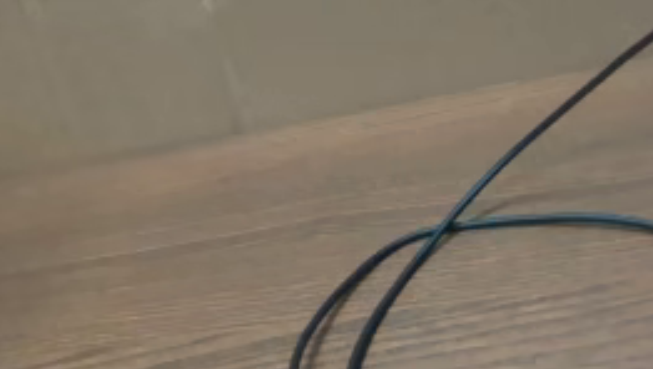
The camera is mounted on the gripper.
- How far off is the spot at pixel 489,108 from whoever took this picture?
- Approx. 596 mm
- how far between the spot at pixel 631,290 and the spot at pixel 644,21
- Approx. 278 mm
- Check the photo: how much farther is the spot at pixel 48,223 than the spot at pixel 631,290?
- Approx. 216 mm
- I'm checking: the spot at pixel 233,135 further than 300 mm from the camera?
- Yes
